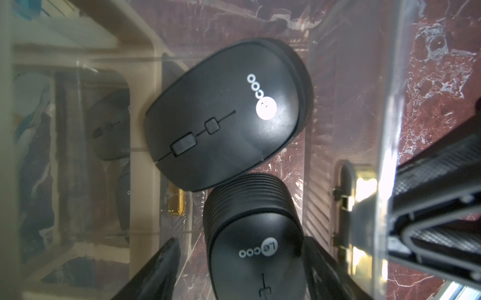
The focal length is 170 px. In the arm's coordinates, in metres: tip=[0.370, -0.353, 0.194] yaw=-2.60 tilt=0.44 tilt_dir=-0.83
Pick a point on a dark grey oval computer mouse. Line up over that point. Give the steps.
Dark grey oval computer mouse: pixel (236, 107)
Going straight down, the gripper lands at: (250, 177)
Error right in the picture ≈ -0.001 m
Error up in the picture ≈ 0.070 m
Picture right, in the arm's axes = (cos(yaw), sin(yaw)) = (cos(-2.60), sin(-2.60)) = (-0.857, -0.516)
Picture up, in the arm's axes = (-sin(yaw), cos(yaw)) = (0.516, -0.857)
Move = error right * picture right + error up * picture up = -0.001 * (-0.857, -0.516) + 0.070 * (0.516, -0.857) = (0.037, -0.059) m
New position = tip + move = (0.370, -0.353) + (0.037, -0.059) = (0.407, -0.412) m
Length of the move = sqrt(0.037^2 + (-0.059)^2) = 0.070 m
Lined up already (within 0.02 m)? 0.070 >= 0.02, so no
